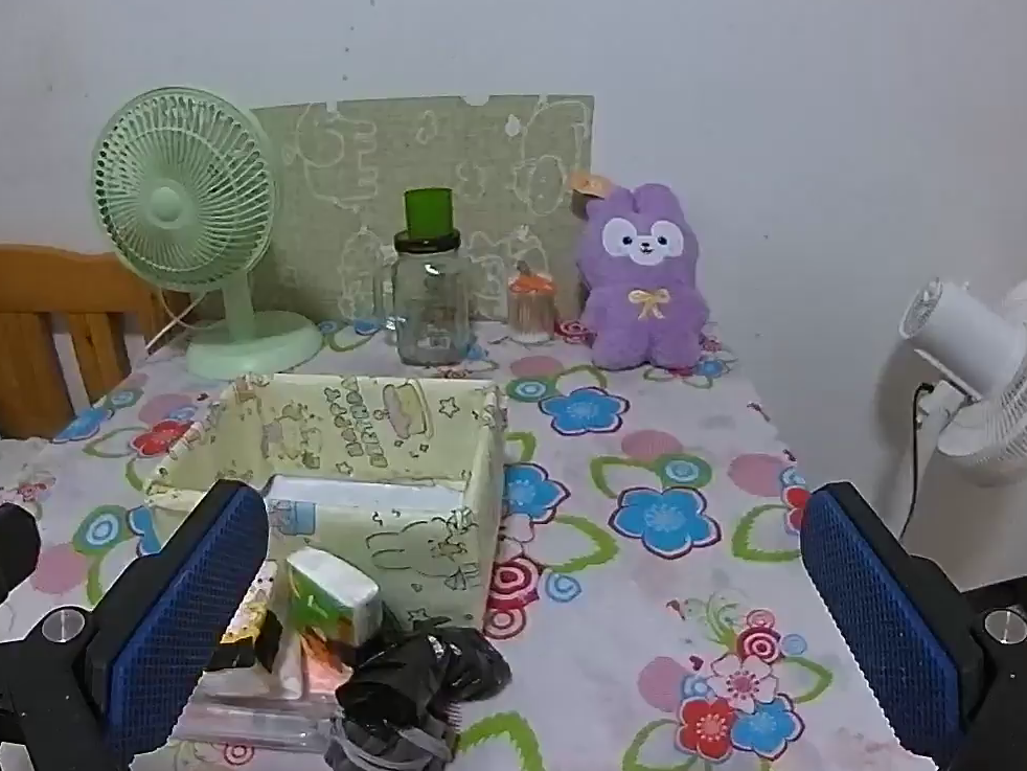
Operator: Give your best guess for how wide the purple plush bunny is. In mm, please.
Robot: The purple plush bunny is approximately 124 mm in width.
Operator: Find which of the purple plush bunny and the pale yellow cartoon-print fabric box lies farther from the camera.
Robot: When the purple plush bunny and the pale yellow cartoon-print fabric box are compared by camera distance, the farther is the purple plush bunny.
